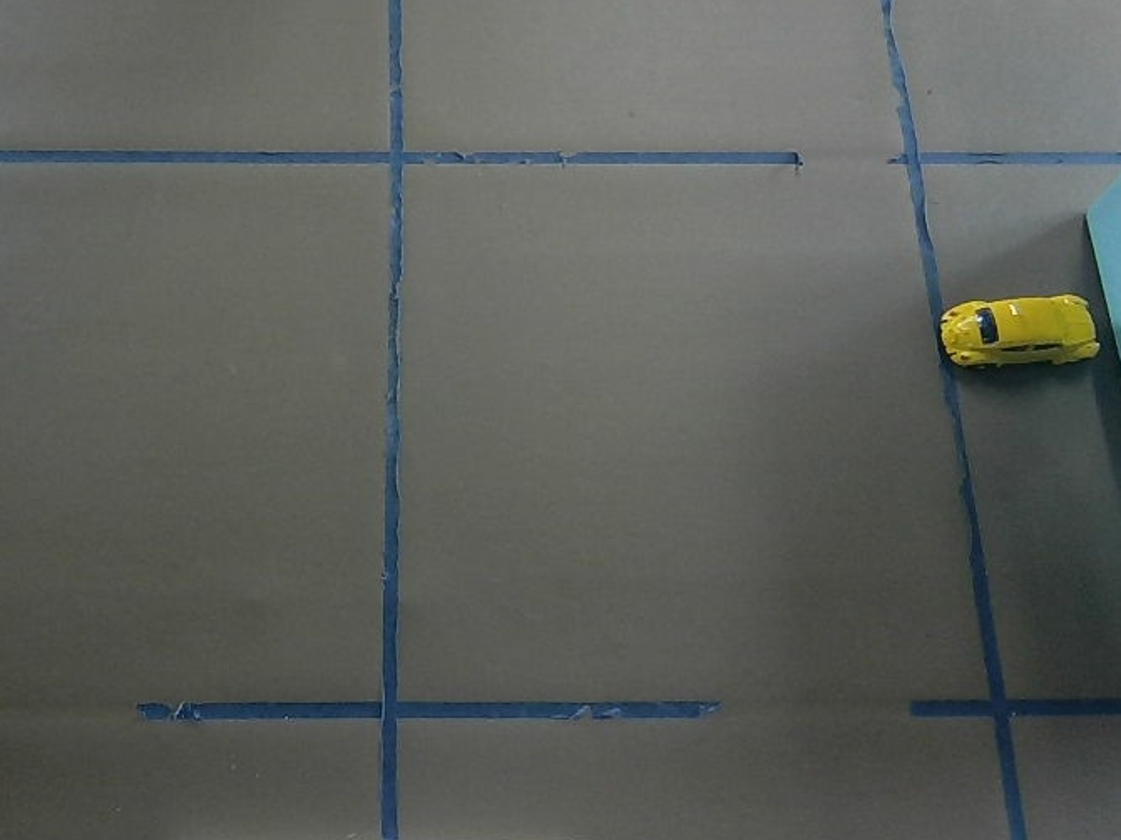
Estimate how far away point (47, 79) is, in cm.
92.4
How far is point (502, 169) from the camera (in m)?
0.896
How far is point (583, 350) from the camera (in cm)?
84.8
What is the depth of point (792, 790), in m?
0.741
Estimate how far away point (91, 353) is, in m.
0.841
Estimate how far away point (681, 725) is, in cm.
75.8
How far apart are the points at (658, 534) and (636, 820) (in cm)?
18.0
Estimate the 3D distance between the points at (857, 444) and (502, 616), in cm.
27.8
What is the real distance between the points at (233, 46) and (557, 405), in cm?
38.5
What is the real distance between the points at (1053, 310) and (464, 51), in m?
0.472
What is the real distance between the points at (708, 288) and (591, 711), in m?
0.311
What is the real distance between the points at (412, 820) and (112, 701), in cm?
20.7
